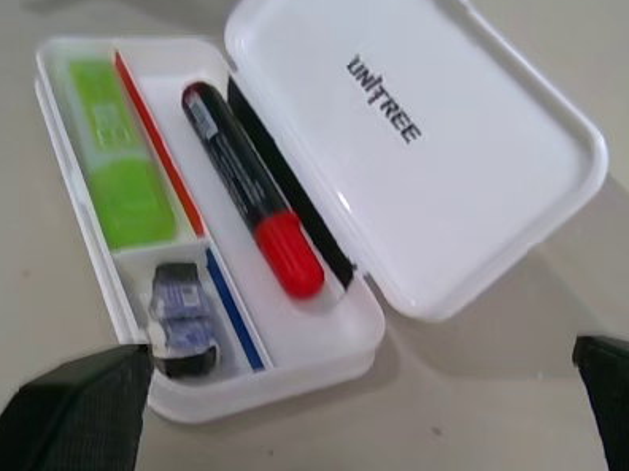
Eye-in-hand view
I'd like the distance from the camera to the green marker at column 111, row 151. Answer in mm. 252mm
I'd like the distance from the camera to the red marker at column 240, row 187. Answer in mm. 257mm
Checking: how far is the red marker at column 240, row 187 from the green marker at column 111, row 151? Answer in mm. 53mm
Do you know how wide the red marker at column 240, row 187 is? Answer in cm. 1.9cm
